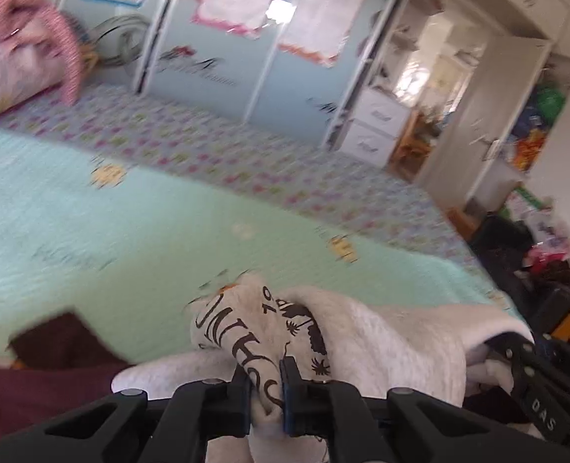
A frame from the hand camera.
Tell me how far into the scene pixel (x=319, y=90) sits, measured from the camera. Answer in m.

That's 2.23 metres.

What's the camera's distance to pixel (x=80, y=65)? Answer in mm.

Somewhere near 982 millimetres.

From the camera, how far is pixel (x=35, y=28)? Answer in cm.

The camera is 74 centimetres from pixel (x=35, y=28).

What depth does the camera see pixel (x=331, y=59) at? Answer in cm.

That's 213 centimetres.

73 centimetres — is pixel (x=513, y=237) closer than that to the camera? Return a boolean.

false

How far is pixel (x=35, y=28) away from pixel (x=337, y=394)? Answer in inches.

Around 45 inches.

